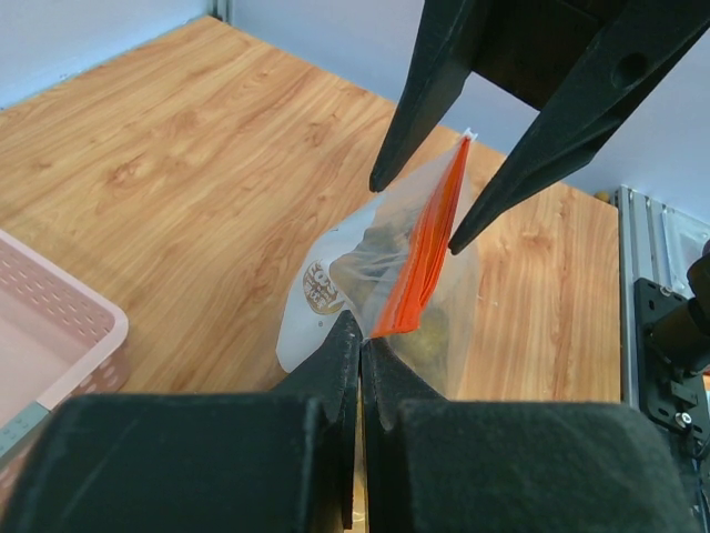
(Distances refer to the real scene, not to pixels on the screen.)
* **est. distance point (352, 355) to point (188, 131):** 48.9 cm
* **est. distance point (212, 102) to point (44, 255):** 28.8 cm
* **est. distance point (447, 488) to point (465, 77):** 18.4 cm
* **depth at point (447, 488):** 3.0 cm
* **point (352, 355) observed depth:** 10.4 cm
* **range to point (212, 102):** 55.5 cm
